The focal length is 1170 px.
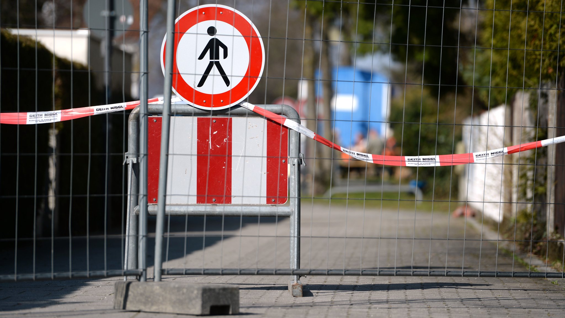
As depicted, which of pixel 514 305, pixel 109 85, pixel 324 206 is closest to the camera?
pixel 514 305

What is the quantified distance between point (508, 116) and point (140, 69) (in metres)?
13.2

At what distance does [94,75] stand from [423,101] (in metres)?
34.6

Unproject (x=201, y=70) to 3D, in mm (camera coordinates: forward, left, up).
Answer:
(9492, 658, 716)

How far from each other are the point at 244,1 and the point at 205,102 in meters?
23.4

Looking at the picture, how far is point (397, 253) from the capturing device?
54.0ft

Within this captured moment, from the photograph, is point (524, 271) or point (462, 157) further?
point (524, 271)

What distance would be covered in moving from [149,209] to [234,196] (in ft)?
2.39

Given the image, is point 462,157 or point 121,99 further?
point 121,99

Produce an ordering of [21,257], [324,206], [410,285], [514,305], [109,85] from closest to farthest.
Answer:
1. [514,305]
2. [410,285]
3. [21,257]
4. [109,85]
5. [324,206]

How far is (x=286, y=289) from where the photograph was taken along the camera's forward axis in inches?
412

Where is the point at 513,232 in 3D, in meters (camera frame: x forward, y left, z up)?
(17.89, -3.52, -1.13)

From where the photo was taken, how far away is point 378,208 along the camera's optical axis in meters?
32.2

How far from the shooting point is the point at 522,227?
1667 cm

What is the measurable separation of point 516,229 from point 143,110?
28.7ft

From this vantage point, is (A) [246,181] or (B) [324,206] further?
(B) [324,206]

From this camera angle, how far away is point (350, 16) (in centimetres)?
3859

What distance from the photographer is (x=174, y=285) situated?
8172 millimetres

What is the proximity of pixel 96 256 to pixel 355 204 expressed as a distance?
19.9 metres

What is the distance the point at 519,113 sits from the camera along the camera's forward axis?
19.3m

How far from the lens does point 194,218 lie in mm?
25562

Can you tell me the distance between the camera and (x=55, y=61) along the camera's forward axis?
16.9 metres

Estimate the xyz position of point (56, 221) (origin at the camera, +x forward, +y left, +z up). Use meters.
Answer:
(18.37, 3.55, -0.98)
